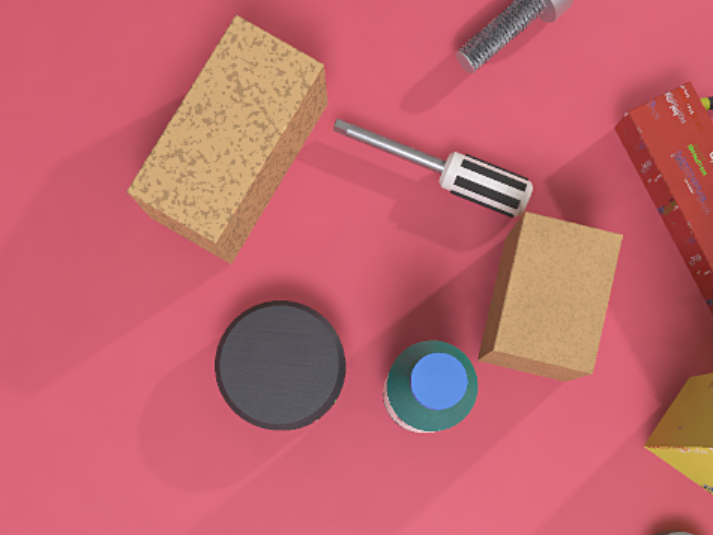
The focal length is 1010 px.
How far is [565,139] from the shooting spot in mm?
711

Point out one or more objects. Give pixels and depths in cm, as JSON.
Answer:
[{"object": "bottle", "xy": [430, 386], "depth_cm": 52.9}, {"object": "bolt", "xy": [532, 3], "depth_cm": 70.0}]

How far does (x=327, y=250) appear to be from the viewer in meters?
0.698

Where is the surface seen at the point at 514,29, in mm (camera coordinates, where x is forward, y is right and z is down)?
(697, 108, -162)

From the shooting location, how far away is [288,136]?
2.146ft

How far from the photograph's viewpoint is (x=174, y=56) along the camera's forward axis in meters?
0.722

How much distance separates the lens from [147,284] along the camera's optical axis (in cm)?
69.4

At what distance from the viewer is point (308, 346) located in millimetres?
652

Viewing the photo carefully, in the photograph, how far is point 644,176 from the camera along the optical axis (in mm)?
697

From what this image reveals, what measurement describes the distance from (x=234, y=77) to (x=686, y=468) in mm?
382

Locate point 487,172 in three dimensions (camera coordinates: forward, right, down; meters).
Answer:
(0.679, 0.088, -0.064)

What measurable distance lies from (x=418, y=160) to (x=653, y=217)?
0.558 feet

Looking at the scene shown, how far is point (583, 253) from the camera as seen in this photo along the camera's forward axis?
2.012 feet
